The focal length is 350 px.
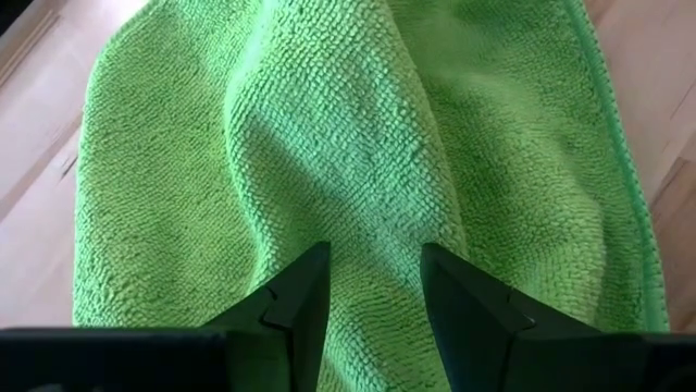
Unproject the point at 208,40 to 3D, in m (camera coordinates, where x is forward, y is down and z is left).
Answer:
(0.154, -0.070, 0.063)

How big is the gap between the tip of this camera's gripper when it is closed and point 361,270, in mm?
13

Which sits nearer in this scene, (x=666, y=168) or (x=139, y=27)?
(x=666, y=168)

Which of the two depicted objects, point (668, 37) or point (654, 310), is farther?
point (668, 37)

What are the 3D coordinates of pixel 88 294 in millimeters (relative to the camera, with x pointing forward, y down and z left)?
(124, 34, 93)

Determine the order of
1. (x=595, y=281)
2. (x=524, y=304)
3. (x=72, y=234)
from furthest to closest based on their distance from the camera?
(x=72, y=234), (x=595, y=281), (x=524, y=304)

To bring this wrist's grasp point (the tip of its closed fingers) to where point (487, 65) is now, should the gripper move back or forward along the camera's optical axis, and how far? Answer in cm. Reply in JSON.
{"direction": "forward", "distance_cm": 2.8}

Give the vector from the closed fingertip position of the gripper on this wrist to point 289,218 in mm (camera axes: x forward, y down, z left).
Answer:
(15, -13, 32)

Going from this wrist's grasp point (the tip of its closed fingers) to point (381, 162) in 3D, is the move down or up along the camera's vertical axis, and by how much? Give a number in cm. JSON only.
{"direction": "up", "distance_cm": 3.1}

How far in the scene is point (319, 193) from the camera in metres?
0.124

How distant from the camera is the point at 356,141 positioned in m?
0.117

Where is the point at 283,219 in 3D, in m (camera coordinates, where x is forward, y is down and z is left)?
(0.124, 0.007, 0.024)

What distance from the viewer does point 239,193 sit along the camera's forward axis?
0.127 metres

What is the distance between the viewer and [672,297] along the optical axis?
106 millimetres

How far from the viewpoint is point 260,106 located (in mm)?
124

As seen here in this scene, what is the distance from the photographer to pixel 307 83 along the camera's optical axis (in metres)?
0.118

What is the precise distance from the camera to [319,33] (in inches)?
4.56

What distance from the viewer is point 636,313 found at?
0.343 feet

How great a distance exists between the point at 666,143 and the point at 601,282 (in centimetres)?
5.6

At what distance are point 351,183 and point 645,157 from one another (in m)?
0.100

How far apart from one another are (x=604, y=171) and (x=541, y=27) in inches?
2.39

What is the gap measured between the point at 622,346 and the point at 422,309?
0.256 ft

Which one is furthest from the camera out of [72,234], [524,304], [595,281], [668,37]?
[72,234]

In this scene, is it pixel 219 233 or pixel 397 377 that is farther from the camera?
pixel 219 233

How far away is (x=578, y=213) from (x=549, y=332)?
64 millimetres

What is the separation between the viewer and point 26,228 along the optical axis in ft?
0.541

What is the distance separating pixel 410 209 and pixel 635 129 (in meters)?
0.085
